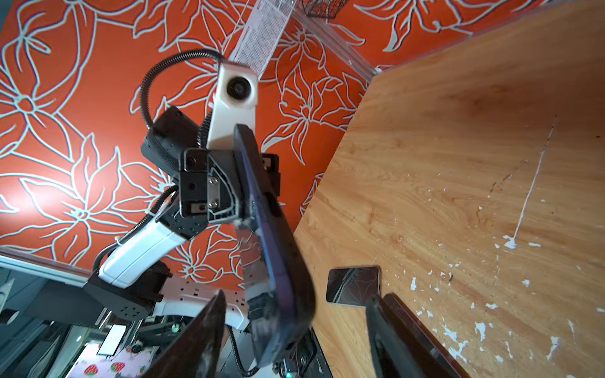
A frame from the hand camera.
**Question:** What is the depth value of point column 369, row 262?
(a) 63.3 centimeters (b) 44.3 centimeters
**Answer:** b

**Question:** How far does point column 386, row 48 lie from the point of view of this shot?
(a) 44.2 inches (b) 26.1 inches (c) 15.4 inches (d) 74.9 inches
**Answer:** b

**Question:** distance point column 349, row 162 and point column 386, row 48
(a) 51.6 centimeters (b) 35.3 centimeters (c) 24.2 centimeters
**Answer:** b

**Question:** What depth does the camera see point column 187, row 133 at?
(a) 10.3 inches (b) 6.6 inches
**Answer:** a

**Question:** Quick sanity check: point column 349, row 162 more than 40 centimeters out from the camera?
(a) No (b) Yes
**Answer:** b

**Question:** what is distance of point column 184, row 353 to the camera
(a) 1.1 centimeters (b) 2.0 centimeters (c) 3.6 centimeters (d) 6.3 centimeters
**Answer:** d

